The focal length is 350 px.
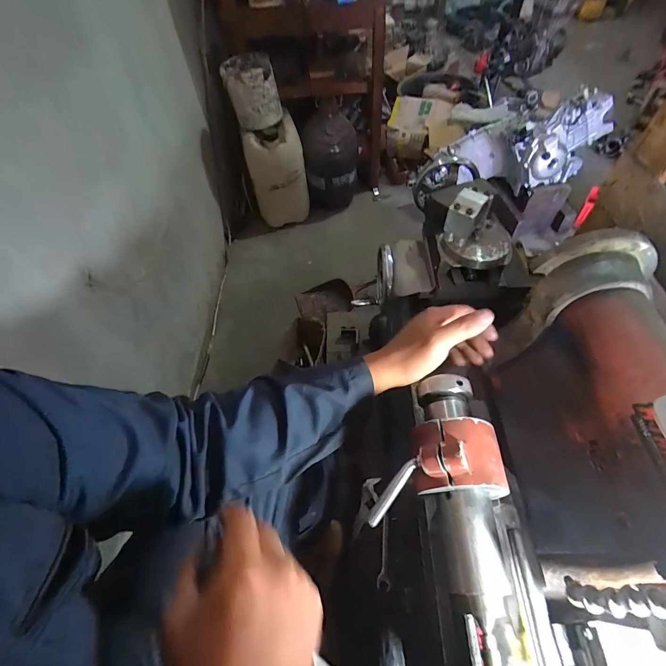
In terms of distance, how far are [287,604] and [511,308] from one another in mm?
583

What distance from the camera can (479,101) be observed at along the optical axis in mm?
2102

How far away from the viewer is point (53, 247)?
650mm

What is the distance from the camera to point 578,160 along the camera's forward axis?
4.817ft

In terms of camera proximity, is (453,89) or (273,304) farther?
(453,89)

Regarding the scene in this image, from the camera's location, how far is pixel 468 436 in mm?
317

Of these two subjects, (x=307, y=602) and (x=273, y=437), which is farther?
(x=273, y=437)

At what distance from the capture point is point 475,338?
16.13 inches

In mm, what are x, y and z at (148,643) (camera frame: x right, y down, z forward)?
(-181, 306, 342)

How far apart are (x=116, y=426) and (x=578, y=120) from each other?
179.0 centimetres

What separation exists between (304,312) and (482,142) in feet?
3.63

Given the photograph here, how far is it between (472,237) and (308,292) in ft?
3.16

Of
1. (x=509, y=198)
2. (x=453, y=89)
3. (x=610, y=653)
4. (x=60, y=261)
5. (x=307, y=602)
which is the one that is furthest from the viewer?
(x=453, y=89)

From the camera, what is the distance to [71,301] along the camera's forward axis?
0.75 metres

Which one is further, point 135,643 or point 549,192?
point 549,192

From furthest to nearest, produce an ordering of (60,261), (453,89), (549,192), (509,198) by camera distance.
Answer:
(453,89) → (509,198) → (549,192) → (60,261)

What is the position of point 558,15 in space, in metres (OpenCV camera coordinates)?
(1.084, -1.526, 1.669)

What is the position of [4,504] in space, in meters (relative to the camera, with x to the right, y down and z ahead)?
(-0.181, 0.095, 0.191)

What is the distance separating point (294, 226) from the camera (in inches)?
69.92

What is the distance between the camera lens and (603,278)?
0.39 meters

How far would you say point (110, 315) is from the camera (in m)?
0.88

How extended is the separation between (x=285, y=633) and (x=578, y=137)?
1821 mm

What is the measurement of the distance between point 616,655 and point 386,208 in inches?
69.57
